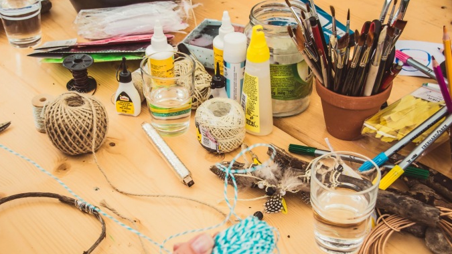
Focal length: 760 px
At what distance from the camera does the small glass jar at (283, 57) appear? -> 39.2 inches.
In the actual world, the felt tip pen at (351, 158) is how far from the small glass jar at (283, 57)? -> Straight line: 6.8 inches.
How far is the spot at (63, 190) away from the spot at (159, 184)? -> Estimated: 4.7 inches.
